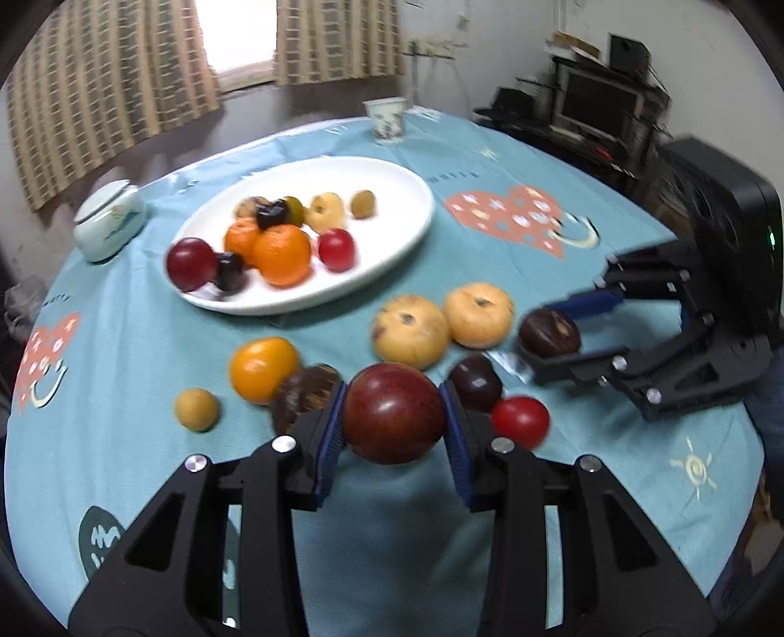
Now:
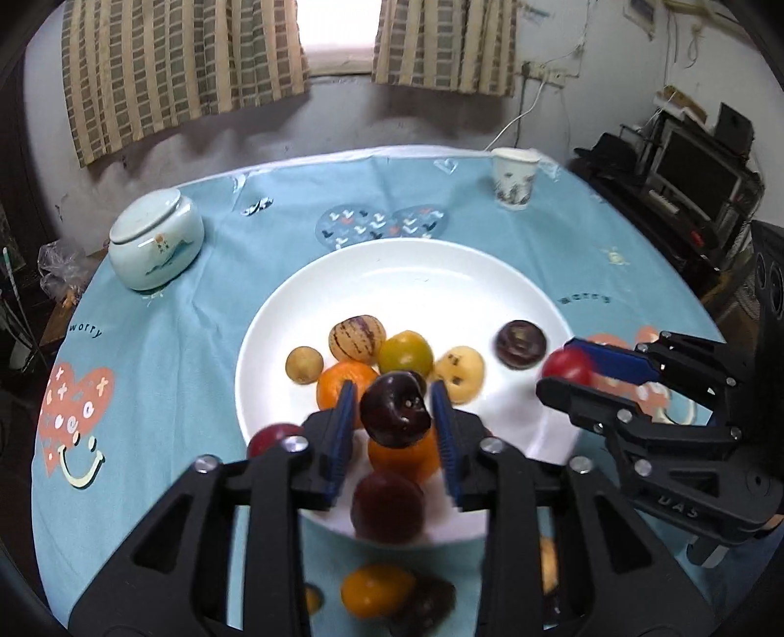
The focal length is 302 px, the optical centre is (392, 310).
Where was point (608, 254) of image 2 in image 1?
[480, 152]
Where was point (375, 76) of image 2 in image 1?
[277, 81]
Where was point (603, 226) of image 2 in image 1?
[478, 138]
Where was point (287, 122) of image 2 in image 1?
[208, 137]
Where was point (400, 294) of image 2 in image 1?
hidden
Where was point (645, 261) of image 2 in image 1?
[521, 153]
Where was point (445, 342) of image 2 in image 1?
hidden
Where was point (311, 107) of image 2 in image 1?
[227, 120]
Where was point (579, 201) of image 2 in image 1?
[456, 129]
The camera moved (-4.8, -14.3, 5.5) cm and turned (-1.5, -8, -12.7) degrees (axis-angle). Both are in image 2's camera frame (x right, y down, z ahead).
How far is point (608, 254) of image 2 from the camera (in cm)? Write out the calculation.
Match in image 1: (480, 152)
Lens distortion: too large to triangulate
Depth by eye ≈ 33.7 cm
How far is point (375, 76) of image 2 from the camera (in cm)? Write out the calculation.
Match in image 1: (277, 81)
Lens distortion: too large to triangulate
Depth by eye ≈ 65.7 cm
